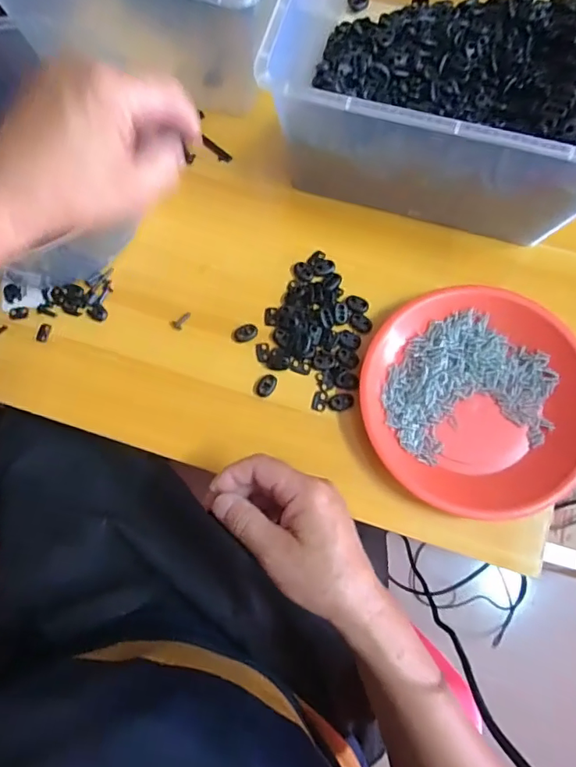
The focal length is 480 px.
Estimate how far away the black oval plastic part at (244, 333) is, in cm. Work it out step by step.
Edges: (231, 333), (258, 333)
Physical span ≈ 2.4 cm
Span in pixels = 258 - 231 = 27 px
Depth = focal length * physical span / span in pixels = 480 * 2.4 / 27 = 42.7 cm
